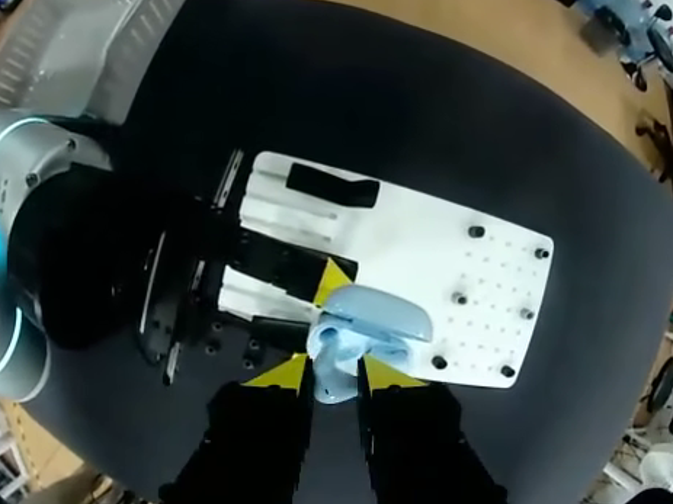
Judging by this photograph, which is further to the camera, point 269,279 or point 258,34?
point 258,34

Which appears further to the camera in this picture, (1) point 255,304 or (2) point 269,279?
(1) point 255,304

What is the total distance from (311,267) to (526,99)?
1.001 feet

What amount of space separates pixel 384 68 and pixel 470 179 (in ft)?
0.436

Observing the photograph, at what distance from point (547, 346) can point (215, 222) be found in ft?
1.095

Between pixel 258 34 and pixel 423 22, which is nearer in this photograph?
pixel 258 34

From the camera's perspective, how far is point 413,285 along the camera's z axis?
0.253m

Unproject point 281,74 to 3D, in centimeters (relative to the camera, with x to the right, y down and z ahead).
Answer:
(-5.3, -16.5, 25.0)

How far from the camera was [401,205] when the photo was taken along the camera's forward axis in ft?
0.822

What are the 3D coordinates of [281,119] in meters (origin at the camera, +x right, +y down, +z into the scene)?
(-0.049, -0.116, 0.251)

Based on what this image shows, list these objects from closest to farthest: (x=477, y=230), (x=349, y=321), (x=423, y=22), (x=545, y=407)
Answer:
(x=349, y=321) → (x=477, y=230) → (x=545, y=407) → (x=423, y=22)

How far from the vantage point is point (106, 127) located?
9.39 inches

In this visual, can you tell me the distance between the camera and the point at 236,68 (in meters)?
0.248

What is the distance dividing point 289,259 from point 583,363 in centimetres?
37.6

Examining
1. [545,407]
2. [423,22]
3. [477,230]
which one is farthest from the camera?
[423,22]

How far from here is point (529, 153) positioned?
260 millimetres

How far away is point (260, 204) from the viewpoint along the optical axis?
246mm

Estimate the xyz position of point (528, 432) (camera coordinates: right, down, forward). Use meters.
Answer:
(0.228, 0.219, 0.270)

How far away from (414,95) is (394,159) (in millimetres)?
70

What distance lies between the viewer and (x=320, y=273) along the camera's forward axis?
5.33 inches

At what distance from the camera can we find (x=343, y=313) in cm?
12.1

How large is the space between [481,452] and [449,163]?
0.318 metres

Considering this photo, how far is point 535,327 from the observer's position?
0.869 ft
